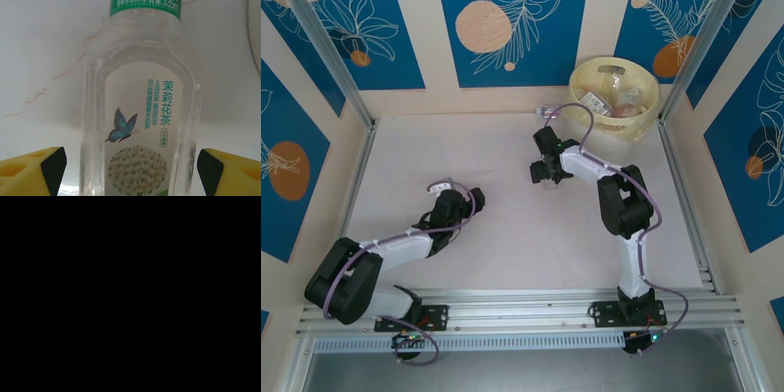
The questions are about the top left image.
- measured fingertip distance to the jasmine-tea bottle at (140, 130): 3.4 cm.
